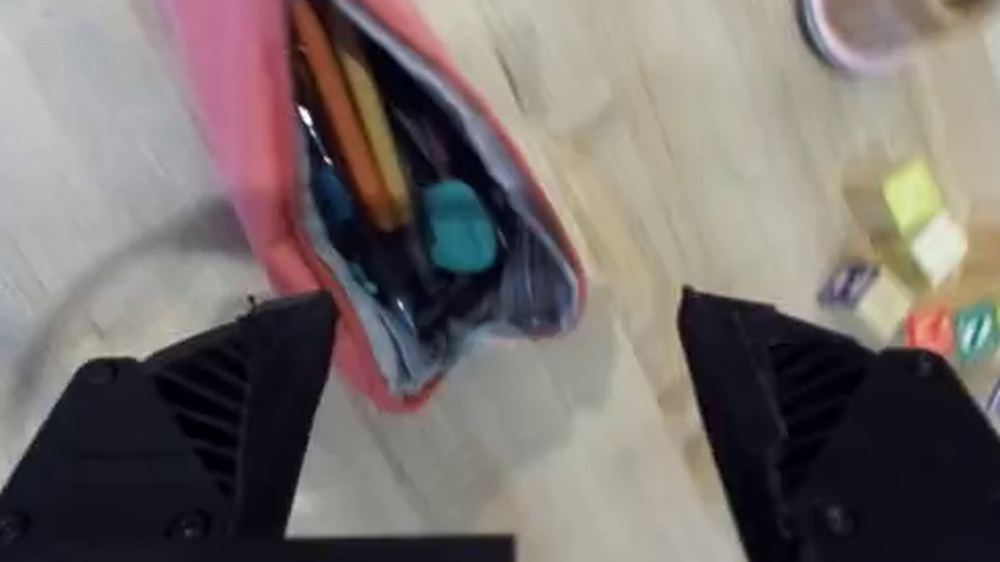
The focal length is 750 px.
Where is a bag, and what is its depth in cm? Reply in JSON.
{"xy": [394, 204], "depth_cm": 30.5}
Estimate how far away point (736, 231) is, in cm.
39.8
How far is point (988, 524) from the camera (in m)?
0.106
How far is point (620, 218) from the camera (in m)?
0.377
